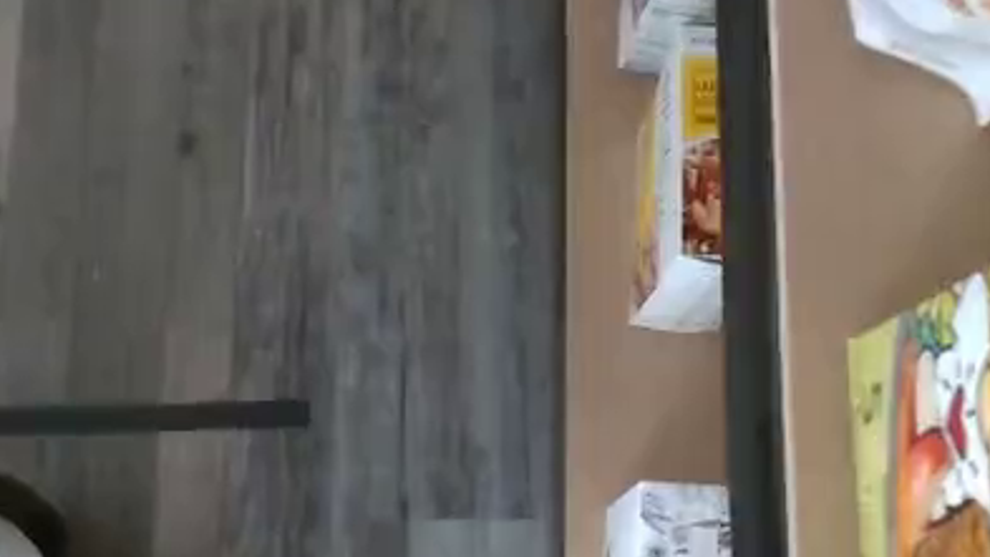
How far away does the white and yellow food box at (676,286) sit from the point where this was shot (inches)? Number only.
34.0
